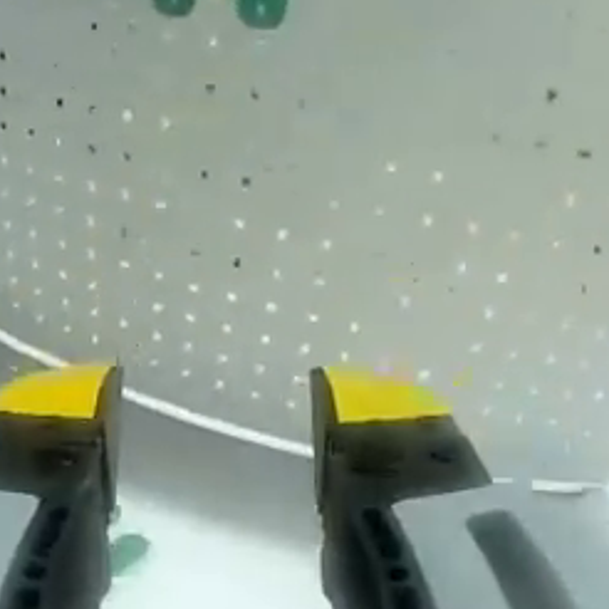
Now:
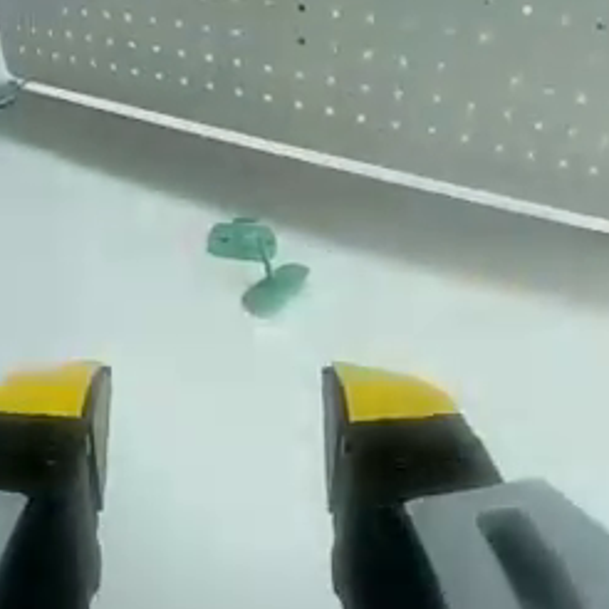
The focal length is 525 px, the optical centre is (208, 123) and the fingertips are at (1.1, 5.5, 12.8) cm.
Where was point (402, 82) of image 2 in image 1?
[268, 332]
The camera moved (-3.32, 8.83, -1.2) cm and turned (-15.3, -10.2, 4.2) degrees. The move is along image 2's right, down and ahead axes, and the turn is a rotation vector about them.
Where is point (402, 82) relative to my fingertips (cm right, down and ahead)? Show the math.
Same point in image 1: (268, 332)
Lens distortion: too large to triangulate
Estimated depth ≈ 34.7 cm
Right of the camera ≈ 13.5 cm
Down from the camera ≈ -2.8 cm
From the fingertips = (right, down, depth) − fingertips = (13.5, -2.8, 34.7) − (1.1, 5.5, 12.8) = (12.4, -8.3, 21.9) cm
Between the fingers? no
